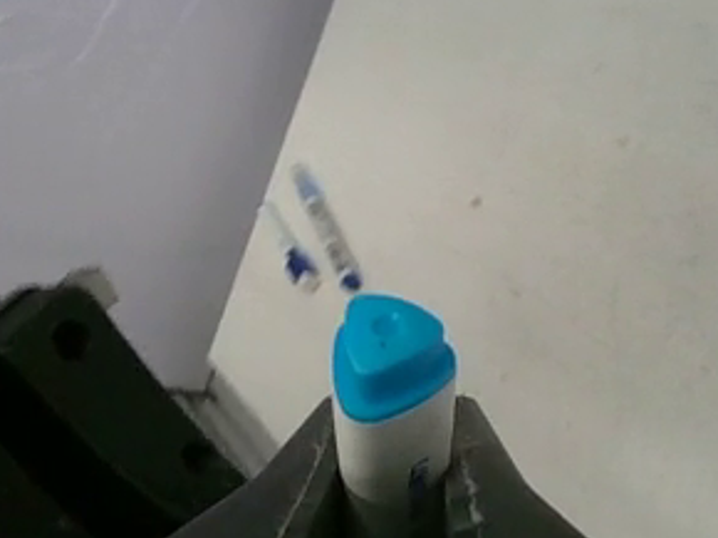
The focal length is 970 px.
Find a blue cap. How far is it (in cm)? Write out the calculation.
Location: (389, 348)
Endpoints: (333, 359), (454, 359)
Size in pixels = 454 - 333 = 121 px
Physical size ≈ 1.4 cm
Depth = focal length × physical size / size in pixels = 970 × 1.4 / 121 = 11.2 cm
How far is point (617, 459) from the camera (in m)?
0.430
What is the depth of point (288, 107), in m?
0.784
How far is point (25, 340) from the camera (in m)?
0.173
